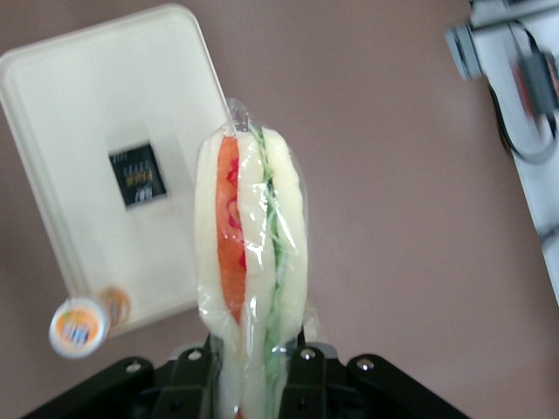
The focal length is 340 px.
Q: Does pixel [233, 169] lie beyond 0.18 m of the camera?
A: no
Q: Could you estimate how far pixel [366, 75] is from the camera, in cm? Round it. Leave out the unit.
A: 47
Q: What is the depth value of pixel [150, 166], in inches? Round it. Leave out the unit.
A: 16
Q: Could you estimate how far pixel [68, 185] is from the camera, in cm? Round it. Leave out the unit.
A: 43
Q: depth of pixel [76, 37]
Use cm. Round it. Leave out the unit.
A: 43
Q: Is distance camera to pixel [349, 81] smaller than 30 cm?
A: no
